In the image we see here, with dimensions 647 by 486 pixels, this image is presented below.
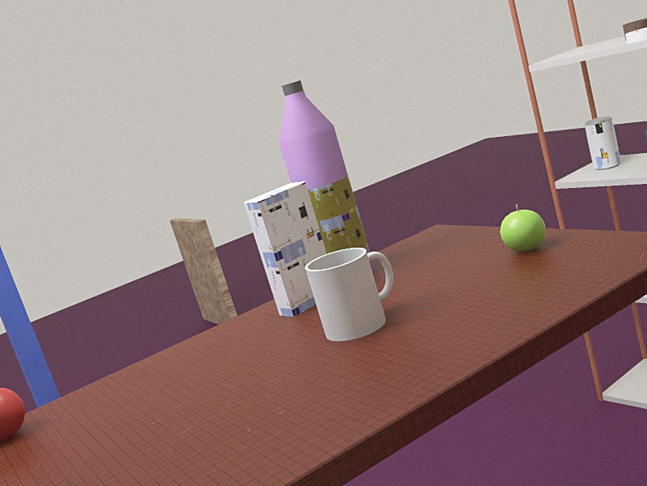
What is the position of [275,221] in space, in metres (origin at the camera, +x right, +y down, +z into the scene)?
(-0.067, -0.030, 1.062)

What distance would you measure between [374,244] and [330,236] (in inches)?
129.62

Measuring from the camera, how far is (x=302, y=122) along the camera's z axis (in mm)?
1119

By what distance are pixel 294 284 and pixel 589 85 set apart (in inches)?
49.63

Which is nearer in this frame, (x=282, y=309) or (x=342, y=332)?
(x=342, y=332)

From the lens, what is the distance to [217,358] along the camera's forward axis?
1.00 meters

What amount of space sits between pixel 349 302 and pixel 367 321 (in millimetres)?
33

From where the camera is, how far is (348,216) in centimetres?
115.1

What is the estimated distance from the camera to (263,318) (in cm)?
111.6

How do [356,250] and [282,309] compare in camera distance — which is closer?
[356,250]

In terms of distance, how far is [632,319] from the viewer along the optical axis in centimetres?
247.1

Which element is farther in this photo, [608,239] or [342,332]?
[608,239]

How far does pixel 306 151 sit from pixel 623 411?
1.29 m

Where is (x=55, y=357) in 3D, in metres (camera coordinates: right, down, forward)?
(-1.427, 0.609, 4.056)

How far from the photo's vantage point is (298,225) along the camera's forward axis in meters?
1.09

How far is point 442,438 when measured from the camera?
6.865 feet

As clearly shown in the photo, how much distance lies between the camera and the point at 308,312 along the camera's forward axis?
42.66 inches

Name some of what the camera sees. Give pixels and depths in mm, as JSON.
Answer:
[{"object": "mug", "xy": [348, 292], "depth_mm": 914}]
